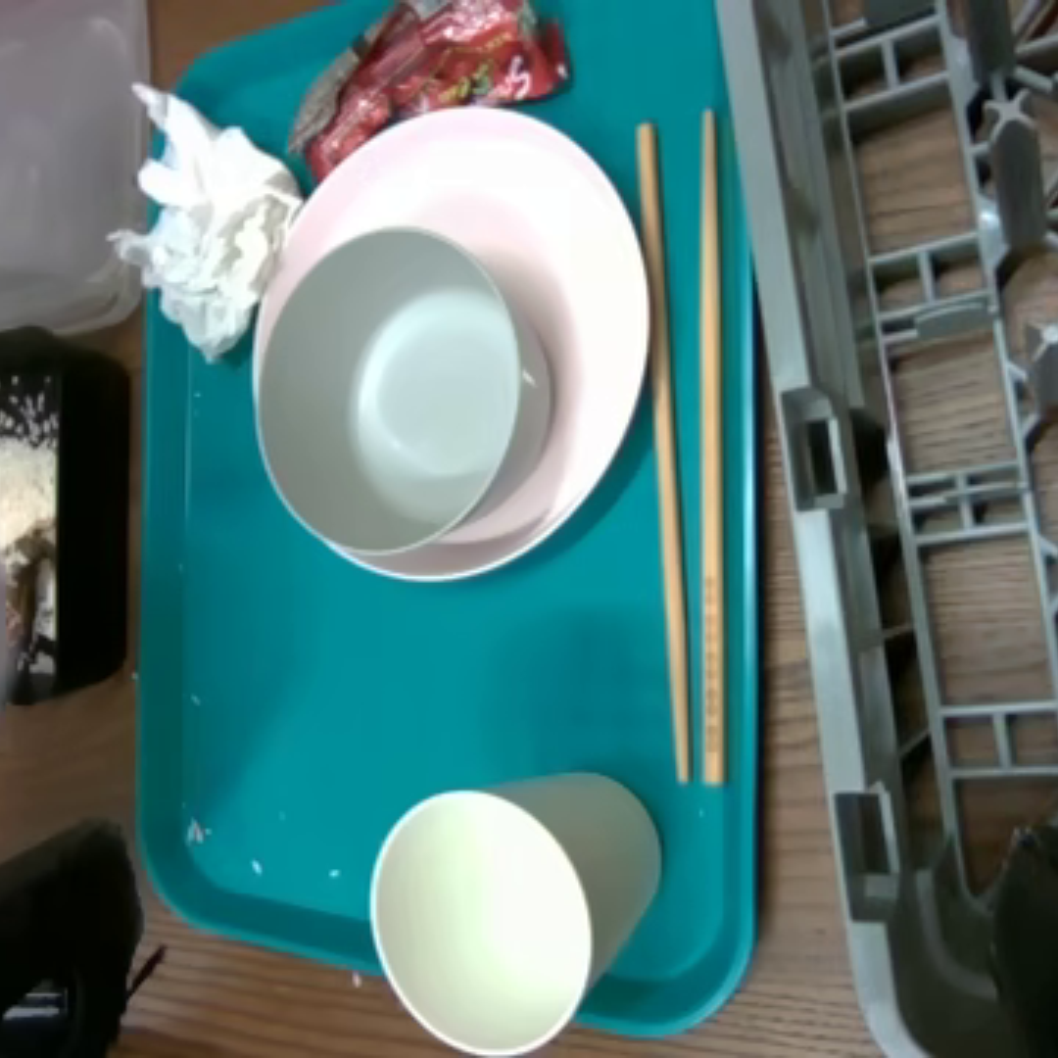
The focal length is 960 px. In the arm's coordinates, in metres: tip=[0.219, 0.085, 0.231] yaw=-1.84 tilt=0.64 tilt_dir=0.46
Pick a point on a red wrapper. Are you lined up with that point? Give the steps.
Red wrapper: at (456, 54)
Spot straight below the gripper: (836, 696)
Error right in the picture ≈ -0.158 m
Error up in the picture ≈ 0.226 m
Picture right, in the arm's axes = (cos(yaw), sin(yaw)) = (cos(-1.84), sin(-1.84)) = (-0.266, -0.964)
Picture up, in the arm's axes = (-sin(yaw), cos(yaw)) = (0.964, -0.266)
Move = error right × picture right + error up × picture up = -0.158 × (-0.266, -0.964) + 0.226 × (0.964, -0.266) = (0.260, 0.092) m
Goal = tip + move = (0.219, 0.085) + (0.260, 0.092) = (0.479, 0.177) m
Length of the move = √(0.260² + 0.092²) = 0.276 m
Lined up (within 0.02 m)? 0.276 ≥ 0.02, so no
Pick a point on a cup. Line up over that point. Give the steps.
Cup: at (521, 865)
Spot straight below the gripper: (836, 696)
Error right in the picture ≈ -0.098 m
Error up in the picture ≈ -0.061 m
Picture right, in the arm's axes = (cos(yaw), sin(yaw)) = (cos(-1.84), sin(-1.84)) = (-0.266, -0.964)
Picture up, in the arm's axes = (-sin(yaw), cos(yaw)) = (0.964, -0.266)
Move = error right × picture right + error up × picture up = -0.098 × (-0.266, -0.964) + (-0.061) × (0.964, -0.266) = (-0.033, 0.111) m
Goal = tip + move = (0.219, 0.085) + (-0.033, 0.111) = (0.186, 0.196) m
Length of the move = √((-0.033)² + 0.111²) = 0.116 m
Lined up before moving (within 0.02 m)? 0.116 ≥ 0.02, so no
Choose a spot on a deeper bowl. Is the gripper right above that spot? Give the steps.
Deeper bowl: at (404, 383)
Spot straight below the gripper: (836, 696)
Error right in the picture ≈ -0.193 m
Error up in the picture ≈ 0.103 m
Picture right, in the arm's axes = (cos(yaw), sin(yaw)) = (cos(-1.84), sin(-1.84)) = (-0.266, -0.964)
Picture up, in the arm's axes = (-sin(yaw), cos(yaw)) = (0.964, -0.266)
Move = error right × picture right + error up × picture up = -0.193 × (-0.266, -0.964) + 0.103 × (0.964, -0.266) = (0.151, 0.159) m
Goal = tip + move = (0.219, 0.085) + (0.151, 0.159) = (0.370, 0.244) m
Length of the move = √(0.151² + 0.159²) = 0.219 m
Lined up (within 0.02 m)? 0.219 ≥ 0.02, so no
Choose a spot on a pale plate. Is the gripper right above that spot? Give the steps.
Pale plate: at (474, 174)
Spot straight below the gripper: (836, 696)
Error right in the picture ≈ -0.156 m
Error up in the picture ≈ 0.183 m
Picture right, in the arm's axes = (cos(yaw), sin(yaw)) = (cos(-1.84), sin(-1.84)) = (-0.266, -0.964)
Picture up, in the arm's axes = (-sin(yaw), cos(yaw)) = (0.964, -0.266)
Move = error right × picture right + error up × picture up = -0.156 × (-0.266, -0.964) + 0.183 × (0.964, -0.266) = (0.218, 0.102) m
Goal = tip + move = (0.219, 0.085) + (0.218, 0.102) = (0.437, 0.187) m
Length of the move = √(0.218² + 0.102²) = 0.241 m
Lined up (within 0.02 m)? 0.241 ≥ 0.02, so no
